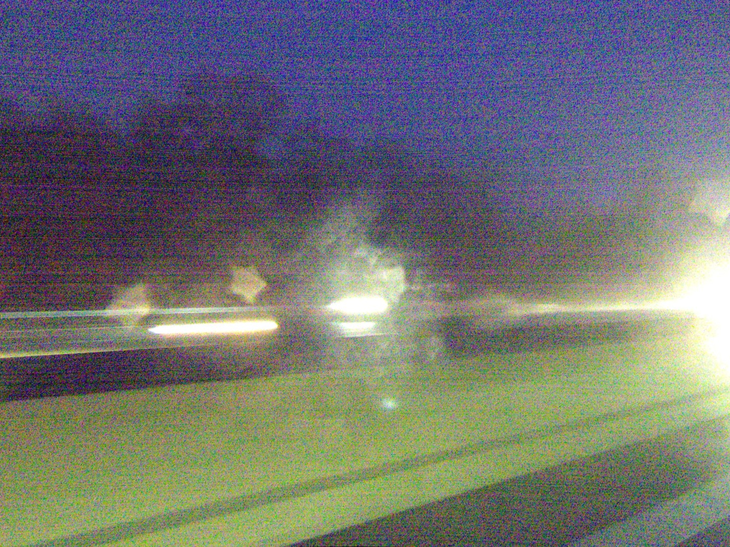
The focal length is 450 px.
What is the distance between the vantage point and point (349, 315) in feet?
43.6

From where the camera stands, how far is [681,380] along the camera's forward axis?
5.03 meters

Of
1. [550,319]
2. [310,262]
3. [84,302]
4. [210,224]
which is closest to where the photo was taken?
[550,319]

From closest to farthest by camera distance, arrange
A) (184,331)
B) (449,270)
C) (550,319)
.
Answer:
1. (550,319)
2. (184,331)
3. (449,270)

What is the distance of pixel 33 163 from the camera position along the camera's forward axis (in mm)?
30668

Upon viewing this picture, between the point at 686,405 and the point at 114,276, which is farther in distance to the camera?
the point at 114,276

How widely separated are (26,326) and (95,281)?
672 centimetres

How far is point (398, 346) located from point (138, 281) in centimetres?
2938

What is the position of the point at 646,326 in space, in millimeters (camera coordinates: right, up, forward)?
(5530, -1007, 8925)

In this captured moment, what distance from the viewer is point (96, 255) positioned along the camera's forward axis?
33.9 metres

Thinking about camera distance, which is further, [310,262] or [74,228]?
[310,262]

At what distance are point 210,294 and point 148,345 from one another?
28.9 m

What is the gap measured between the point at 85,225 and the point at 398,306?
29.8 m

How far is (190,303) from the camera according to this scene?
30.4m

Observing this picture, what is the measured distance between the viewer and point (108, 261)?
102 feet

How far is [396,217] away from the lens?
7767cm

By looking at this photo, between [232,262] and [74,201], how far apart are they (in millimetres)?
11853

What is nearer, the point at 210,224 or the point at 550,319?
the point at 550,319

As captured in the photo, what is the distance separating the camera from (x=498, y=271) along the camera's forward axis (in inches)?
2262

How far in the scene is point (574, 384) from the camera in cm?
410

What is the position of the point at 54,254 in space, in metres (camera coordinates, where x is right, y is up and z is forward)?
(-21.00, 1.25, 30.08)

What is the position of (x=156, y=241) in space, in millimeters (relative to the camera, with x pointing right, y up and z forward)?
(-16411, 2406, 35073)

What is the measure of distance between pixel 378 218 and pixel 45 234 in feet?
172
